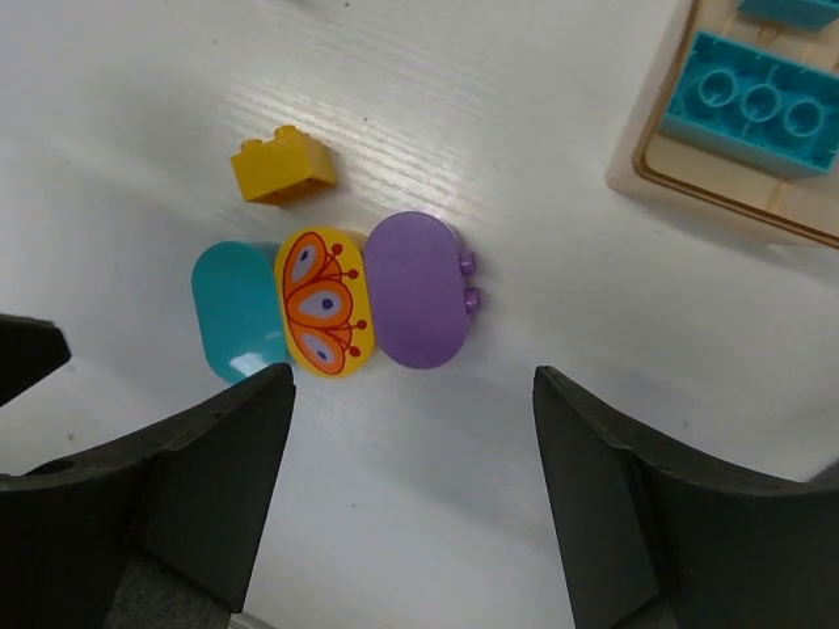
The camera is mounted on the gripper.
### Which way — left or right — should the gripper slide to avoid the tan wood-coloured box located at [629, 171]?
Left.

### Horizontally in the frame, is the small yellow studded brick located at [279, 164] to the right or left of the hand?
Left.

